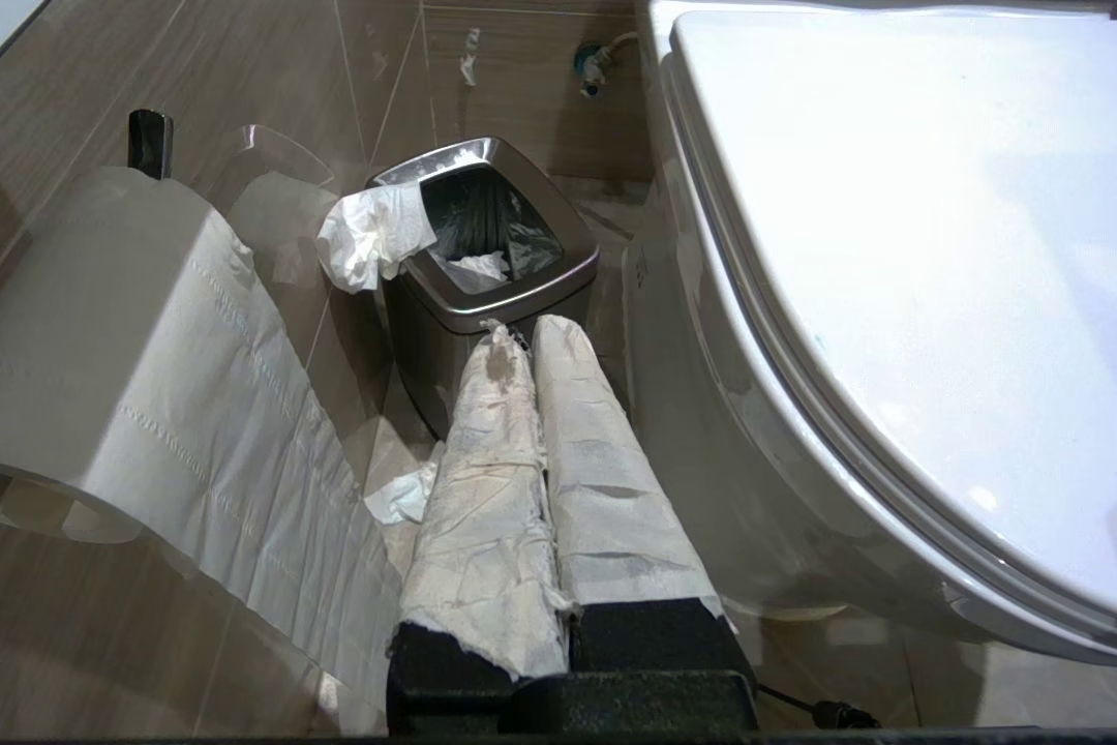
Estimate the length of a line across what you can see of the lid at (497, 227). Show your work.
Real span ~ 18.4 cm
Opposite edges: (404, 262), (567, 201)
Apparent span = sqrt((567 - 404)**2 + (262 - 201)**2) = 174 px
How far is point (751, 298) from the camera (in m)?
0.43
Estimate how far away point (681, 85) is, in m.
0.55
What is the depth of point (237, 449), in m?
0.25
